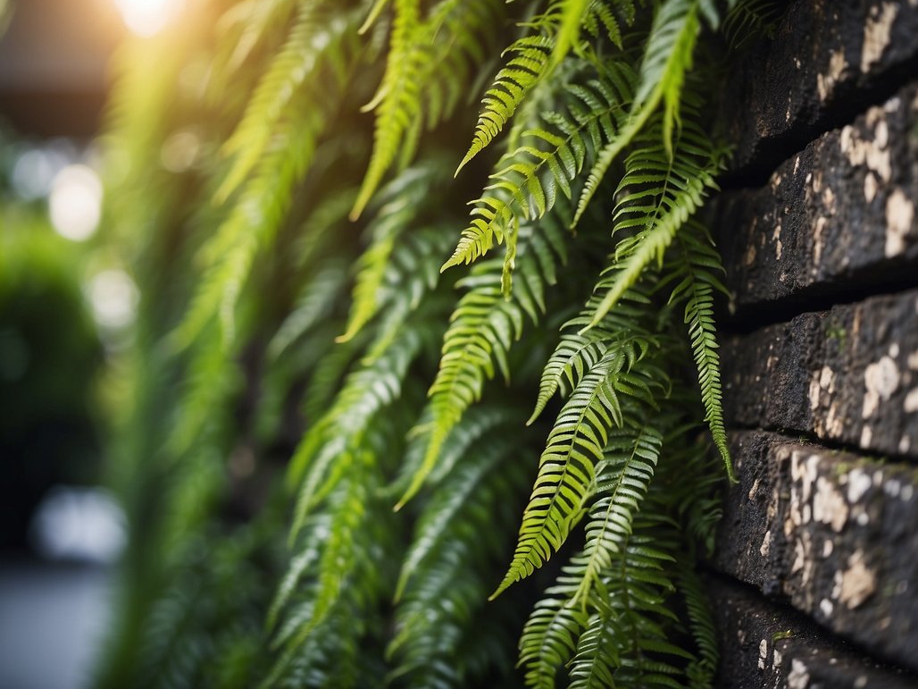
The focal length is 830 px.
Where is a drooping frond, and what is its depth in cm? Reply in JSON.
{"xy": [580, 445], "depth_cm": 48.0}
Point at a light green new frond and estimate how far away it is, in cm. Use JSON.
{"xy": [487, 335], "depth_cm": 49.8}
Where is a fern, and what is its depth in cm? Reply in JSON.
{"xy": [545, 165], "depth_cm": 49.7}
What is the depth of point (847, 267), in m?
0.396
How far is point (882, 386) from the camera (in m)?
0.375
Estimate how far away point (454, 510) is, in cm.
58.5
